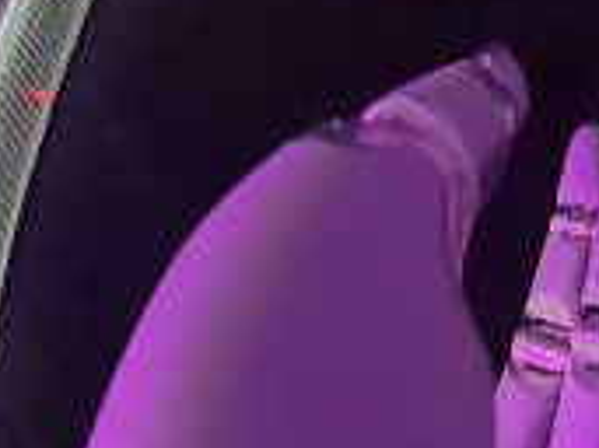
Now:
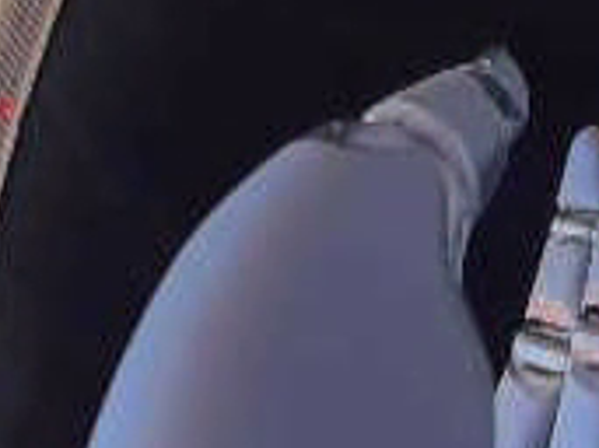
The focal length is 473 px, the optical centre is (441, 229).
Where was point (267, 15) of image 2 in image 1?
[303, 13]
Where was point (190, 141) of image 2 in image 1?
[222, 135]
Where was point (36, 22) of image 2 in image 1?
[67, 10]
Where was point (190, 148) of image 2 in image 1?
[222, 142]
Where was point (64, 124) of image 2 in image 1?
[94, 112]
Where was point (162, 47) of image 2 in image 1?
[195, 40]
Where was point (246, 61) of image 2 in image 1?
[281, 57]
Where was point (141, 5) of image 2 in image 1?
out of view
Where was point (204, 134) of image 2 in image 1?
[236, 129]
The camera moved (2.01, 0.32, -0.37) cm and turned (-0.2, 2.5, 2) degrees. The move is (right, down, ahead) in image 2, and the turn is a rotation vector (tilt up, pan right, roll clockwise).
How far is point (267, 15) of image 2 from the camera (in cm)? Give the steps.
In image 1: (303, 13)
Lens distortion: too large to triangulate
Depth: about 81.5 cm
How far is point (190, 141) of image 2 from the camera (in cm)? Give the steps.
In image 1: (222, 135)
Lens distortion: too large to triangulate
Depth: about 82.8 cm
